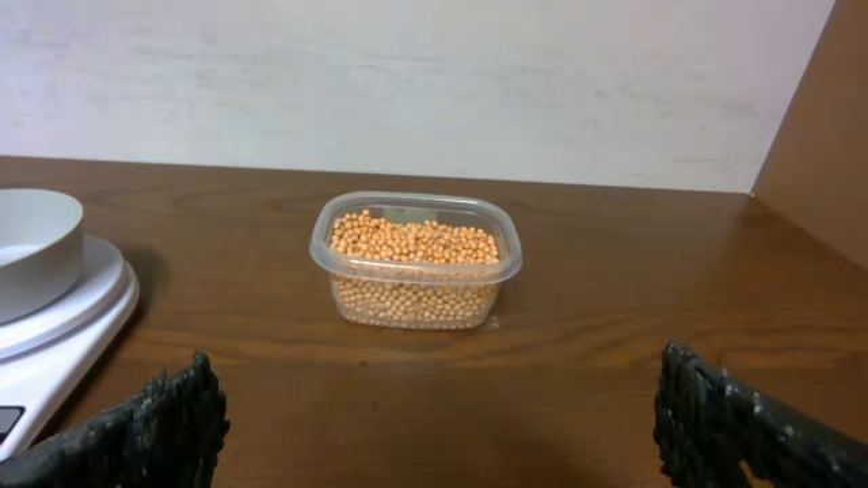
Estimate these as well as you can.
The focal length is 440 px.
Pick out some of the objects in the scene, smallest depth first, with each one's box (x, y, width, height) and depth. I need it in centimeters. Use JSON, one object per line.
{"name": "white kitchen scale", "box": [0, 236, 140, 225], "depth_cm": 27.3}
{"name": "white bowl", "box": [0, 190, 83, 134], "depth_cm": 32.4}
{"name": "clear plastic container", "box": [309, 192, 213, 137], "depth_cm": 32.5}

